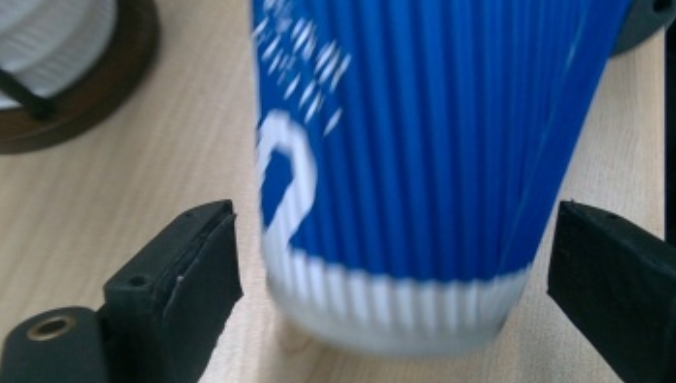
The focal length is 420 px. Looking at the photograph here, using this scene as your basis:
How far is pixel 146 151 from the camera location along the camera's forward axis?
0.544ft

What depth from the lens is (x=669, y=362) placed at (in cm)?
6.4

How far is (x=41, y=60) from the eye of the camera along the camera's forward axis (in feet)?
0.48

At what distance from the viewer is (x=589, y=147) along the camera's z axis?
16.7cm

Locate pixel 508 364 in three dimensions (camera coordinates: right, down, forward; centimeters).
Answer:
(5.8, 5.9, 13.9)

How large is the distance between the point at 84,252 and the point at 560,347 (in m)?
0.17

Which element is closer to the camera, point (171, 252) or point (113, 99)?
point (171, 252)

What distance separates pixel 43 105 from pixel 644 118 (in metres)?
0.23

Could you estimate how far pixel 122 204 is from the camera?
158 mm

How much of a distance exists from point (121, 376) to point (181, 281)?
0.02 m

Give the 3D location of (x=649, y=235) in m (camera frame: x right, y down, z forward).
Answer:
(0.058, 0.008, 0.076)

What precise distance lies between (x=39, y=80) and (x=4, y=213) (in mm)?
51

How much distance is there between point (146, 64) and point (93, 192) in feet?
0.18

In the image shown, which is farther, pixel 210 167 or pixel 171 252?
pixel 210 167

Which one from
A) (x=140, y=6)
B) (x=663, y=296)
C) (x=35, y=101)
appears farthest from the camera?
(x=140, y=6)

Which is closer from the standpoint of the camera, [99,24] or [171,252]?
[171,252]

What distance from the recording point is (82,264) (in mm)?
151

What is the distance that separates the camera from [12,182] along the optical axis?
0.528ft

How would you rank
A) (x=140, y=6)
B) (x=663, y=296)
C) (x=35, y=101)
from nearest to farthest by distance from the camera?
(x=663, y=296)
(x=35, y=101)
(x=140, y=6)

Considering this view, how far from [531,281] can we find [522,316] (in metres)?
0.01

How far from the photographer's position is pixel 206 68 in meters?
0.18

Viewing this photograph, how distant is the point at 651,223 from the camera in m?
0.16

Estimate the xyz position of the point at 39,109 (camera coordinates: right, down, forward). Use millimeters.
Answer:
(-107, -30, 153)
